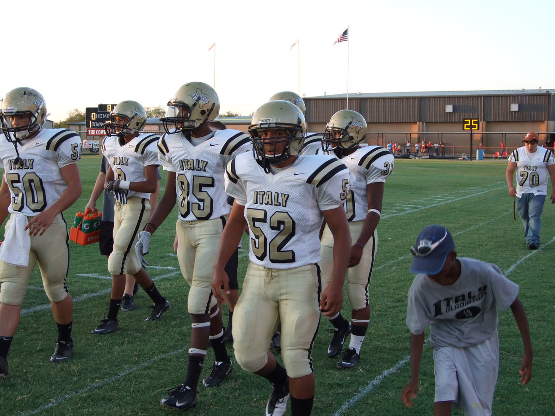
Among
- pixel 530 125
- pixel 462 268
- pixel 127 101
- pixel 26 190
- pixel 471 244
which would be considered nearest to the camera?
pixel 462 268

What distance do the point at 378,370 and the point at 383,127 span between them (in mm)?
42587

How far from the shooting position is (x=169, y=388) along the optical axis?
3691mm

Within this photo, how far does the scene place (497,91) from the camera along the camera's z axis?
4691 centimetres

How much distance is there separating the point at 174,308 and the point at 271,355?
238 cm

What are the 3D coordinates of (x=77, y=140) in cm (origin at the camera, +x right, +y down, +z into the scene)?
(-145, -49, 423)

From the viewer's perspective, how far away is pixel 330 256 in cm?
423

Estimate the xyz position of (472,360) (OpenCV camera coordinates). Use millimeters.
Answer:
(953, 743, 2850)

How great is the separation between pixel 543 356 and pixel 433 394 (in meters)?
1.14

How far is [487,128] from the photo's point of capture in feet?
139

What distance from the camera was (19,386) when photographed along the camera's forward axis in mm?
3697

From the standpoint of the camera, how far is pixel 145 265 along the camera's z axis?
6941mm

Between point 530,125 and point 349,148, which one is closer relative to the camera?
point 349,148

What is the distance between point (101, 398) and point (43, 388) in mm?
417

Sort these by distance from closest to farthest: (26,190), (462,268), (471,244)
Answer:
(462,268) → (26,190) → (471,244)

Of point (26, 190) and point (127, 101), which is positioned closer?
point (26, 190)

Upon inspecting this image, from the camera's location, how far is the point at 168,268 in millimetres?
7035

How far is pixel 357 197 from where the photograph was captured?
4.26m

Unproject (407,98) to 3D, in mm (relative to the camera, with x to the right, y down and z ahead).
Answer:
(9793, -8262, 43938)

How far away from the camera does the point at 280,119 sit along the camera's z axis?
307 centimetres

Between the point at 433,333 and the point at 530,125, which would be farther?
the point at 530,125

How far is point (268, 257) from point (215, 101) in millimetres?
1552

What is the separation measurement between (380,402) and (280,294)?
1091mm
